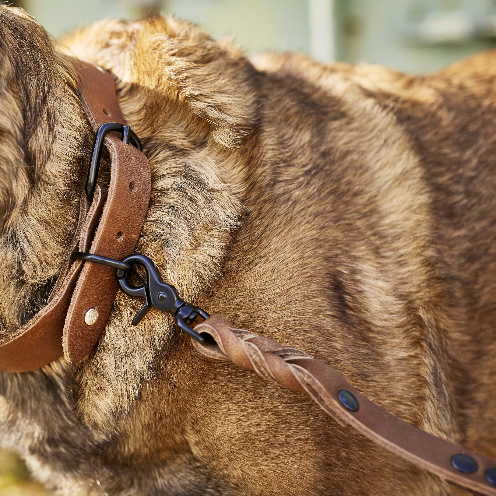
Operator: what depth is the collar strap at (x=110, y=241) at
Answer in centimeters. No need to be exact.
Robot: 40
